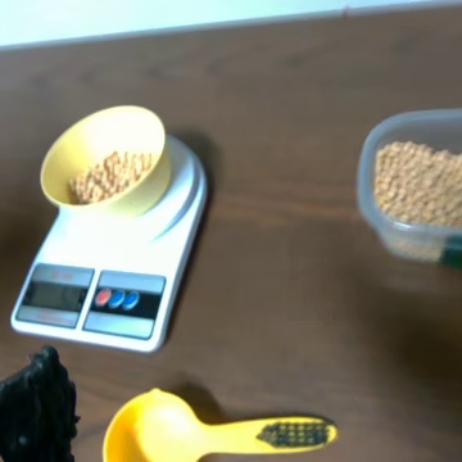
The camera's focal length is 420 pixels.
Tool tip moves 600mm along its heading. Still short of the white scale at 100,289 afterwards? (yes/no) no
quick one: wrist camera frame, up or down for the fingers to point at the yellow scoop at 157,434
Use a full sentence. In the wrist camera image, pointing straight at the yellow scoop at 157,434 requires the gripper to move down.
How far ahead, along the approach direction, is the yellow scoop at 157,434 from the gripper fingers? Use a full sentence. Along the gripper's pointing direction, the yellow scoop at 157,434 lies ahead of the fingertips by 136mm.
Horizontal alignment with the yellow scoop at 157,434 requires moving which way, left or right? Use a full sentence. With respect to the fingers, the yellow scoop at 157,434 is located on the left.
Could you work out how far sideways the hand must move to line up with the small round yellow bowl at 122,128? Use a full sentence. The horizontal offset in the image from the tool tip to the small round yellow bowl at 122,128 is 140mm left.
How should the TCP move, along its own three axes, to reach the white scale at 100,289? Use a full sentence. The TCP reaches the white scale at 100,289 after a tool-frame translation of 146mm left, 131mm down and 241mm forward.
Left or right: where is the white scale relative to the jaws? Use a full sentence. The side of the gripper that the white scale is on is the left.
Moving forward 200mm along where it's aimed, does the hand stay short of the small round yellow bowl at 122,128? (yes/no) yes
